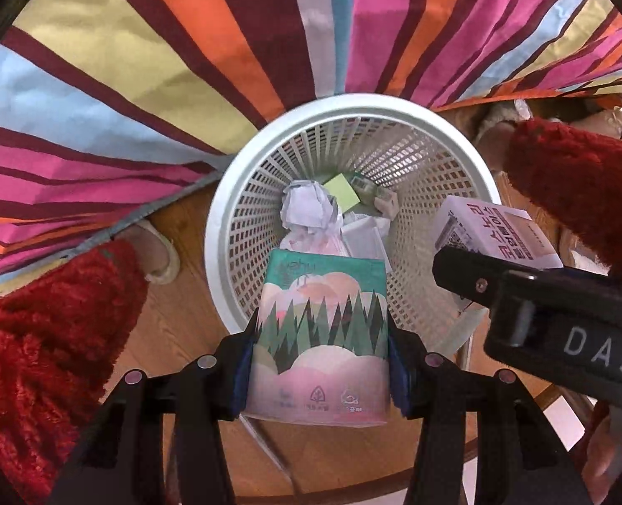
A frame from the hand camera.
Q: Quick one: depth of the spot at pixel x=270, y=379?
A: 3.2 in
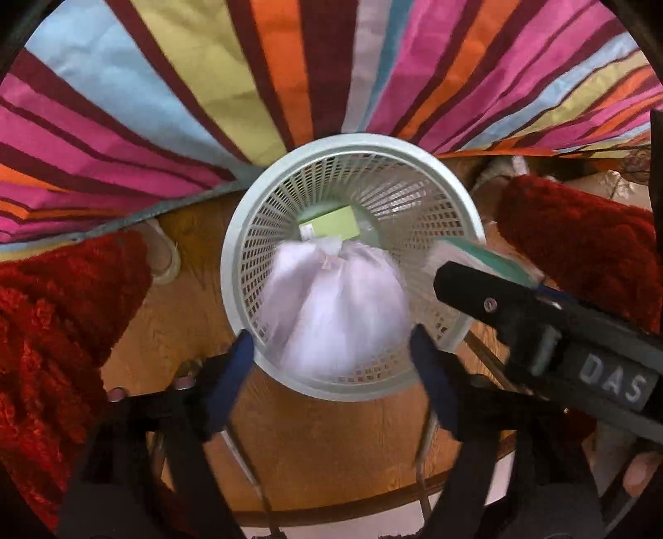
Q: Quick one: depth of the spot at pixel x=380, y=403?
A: 20.3 in
